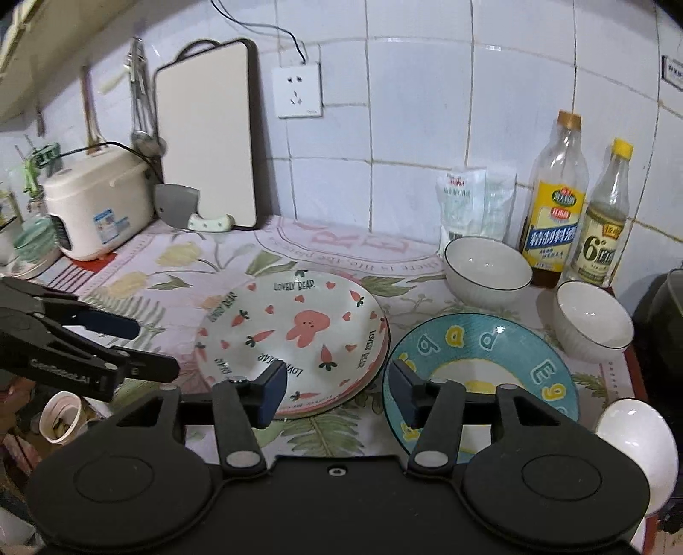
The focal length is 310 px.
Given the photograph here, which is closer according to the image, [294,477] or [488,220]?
[294,477]

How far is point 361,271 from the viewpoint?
46.2 cm

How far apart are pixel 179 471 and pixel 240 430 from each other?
21 millimetres

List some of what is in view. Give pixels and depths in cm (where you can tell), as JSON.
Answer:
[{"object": "rice cooker", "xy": [94, 201], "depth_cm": 49.0}, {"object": "cutting board", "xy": [205, 132], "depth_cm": 51.2}, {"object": "blue egg plate", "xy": [483, 367], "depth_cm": 30.8}, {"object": "white ladle", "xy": [636, 436]}, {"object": "bag", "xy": [474, 201], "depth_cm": 41.5}, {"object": "white bunny plate", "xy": [295, 337], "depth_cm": 34.1}]

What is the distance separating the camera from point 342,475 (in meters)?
0.055

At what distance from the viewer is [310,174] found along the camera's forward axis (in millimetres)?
536

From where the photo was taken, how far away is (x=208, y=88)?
0.459 m

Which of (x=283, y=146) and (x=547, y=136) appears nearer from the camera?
(x=547, y=136)

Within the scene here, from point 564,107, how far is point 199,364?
0.556 meters

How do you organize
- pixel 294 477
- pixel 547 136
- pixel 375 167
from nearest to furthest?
pixel 294 477
pixel 547 136
pixel 375 167

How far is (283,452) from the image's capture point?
0.840ft

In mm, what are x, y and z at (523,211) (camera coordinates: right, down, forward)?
(289, -132, 420)

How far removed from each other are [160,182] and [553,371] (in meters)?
0.811

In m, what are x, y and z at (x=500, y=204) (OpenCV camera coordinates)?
(0.238, -0.135, 0.405)

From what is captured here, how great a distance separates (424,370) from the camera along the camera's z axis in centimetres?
30.7

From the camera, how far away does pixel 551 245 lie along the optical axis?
14.61 inches

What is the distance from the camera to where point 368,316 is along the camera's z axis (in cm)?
33.8

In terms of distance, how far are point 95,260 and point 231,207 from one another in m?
0.350
